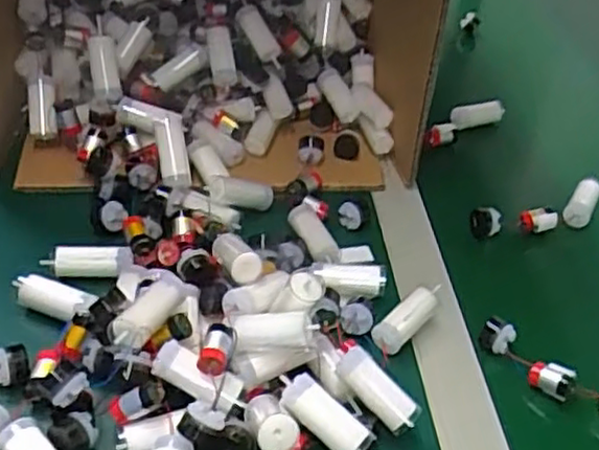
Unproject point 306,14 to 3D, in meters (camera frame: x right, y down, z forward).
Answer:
(0.007, -0.188, 0.649)

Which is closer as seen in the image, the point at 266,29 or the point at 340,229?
the point at 340,229

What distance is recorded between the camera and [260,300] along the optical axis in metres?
0.43

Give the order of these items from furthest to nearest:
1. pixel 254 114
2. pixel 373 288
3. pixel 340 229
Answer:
pixel 254 114
pixel 340 229
pixel 373 288

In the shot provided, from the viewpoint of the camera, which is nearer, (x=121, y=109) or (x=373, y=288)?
(x=373, y=288)

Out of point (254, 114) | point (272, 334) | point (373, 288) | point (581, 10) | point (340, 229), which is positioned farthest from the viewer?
point (581, 10)

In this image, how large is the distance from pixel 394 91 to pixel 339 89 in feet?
0.16

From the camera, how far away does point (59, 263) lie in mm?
486

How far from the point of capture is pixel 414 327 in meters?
0.47

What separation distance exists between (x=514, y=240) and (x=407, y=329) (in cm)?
16.3

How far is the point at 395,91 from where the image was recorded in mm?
648

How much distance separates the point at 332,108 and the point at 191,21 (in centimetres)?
15.5

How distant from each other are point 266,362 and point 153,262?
0.12 metres

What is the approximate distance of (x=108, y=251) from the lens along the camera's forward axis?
1.598 ft

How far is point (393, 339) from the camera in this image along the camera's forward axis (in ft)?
1.51

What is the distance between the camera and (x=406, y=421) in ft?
1.32

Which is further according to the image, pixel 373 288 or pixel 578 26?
pixel 578 26

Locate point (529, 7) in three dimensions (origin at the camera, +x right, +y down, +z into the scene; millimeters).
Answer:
(514, -485, 1603)

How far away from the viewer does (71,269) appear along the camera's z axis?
0.49m

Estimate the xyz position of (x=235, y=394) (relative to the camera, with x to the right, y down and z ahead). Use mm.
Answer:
(-34, 91, 393)

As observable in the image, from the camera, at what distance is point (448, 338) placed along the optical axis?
1.572 feet

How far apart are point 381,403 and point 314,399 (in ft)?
0.14

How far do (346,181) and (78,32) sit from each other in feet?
0.80
